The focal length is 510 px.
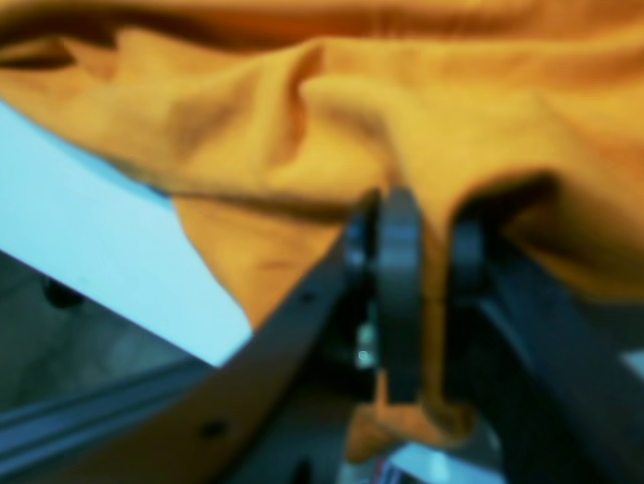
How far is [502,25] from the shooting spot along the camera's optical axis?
0.449 feet

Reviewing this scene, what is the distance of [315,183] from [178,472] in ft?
0.363

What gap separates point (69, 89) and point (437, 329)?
0.659 feet

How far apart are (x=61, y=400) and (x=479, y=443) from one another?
0.994ft

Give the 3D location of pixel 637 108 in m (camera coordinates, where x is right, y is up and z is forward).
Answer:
(0.077, 0.033, 0.113)

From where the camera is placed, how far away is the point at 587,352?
0.211 feet

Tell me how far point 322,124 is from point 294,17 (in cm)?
3.7

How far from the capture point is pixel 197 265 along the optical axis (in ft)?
0.729

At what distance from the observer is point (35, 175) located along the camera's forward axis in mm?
277

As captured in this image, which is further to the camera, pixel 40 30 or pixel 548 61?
pixel 40 30

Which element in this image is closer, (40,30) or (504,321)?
(504,321)

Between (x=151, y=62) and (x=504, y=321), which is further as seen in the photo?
(x=151, y=62)

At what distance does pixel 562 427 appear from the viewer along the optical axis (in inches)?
2.21

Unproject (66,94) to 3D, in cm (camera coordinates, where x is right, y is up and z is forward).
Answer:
(-10.1, 6.0, 23.2)

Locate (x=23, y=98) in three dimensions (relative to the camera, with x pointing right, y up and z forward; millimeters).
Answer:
(-122, 60, 243)

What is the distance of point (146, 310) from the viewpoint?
24.1 cm

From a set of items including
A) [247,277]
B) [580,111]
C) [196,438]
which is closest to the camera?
[196,438]

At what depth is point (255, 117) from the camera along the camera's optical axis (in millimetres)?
174

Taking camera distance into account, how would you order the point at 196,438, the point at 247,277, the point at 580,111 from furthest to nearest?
1. the point at 247,277
2. the point at 580,111
3. the point at 196,438

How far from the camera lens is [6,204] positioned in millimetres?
292

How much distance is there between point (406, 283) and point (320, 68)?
4.09 inches

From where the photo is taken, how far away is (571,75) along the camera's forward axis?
0.124m
